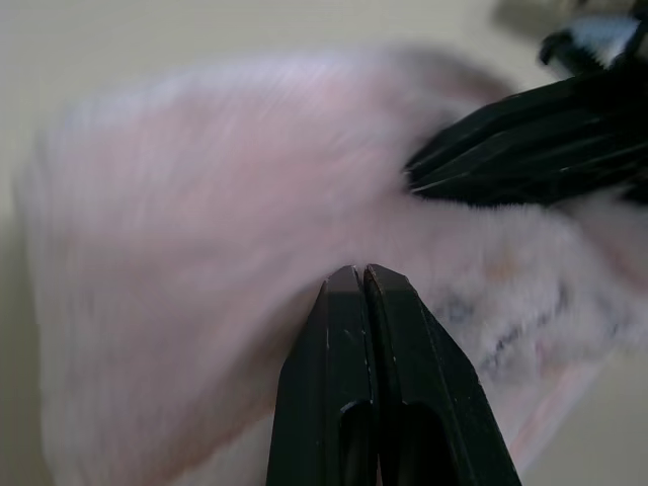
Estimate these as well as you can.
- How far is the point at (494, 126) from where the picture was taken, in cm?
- ~11.7cm
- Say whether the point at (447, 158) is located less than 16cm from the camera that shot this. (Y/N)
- Y
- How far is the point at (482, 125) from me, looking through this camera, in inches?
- ~4.6in
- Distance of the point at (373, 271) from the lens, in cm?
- ~8.9cm
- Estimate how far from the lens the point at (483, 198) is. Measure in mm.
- ~120mm
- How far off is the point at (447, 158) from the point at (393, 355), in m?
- ~0.074m
